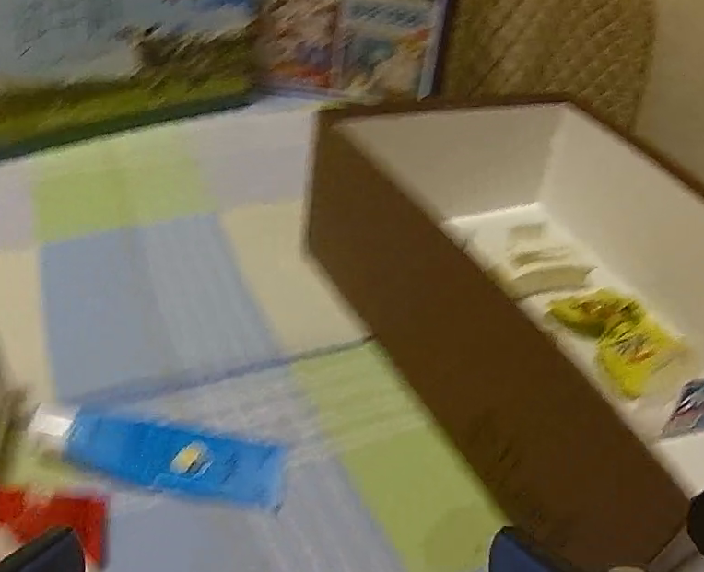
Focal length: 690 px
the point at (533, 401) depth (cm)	30.7
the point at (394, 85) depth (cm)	71.4
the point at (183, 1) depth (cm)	57.5
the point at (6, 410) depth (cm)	34.5
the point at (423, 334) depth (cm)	38.4
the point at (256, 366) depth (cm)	41.3
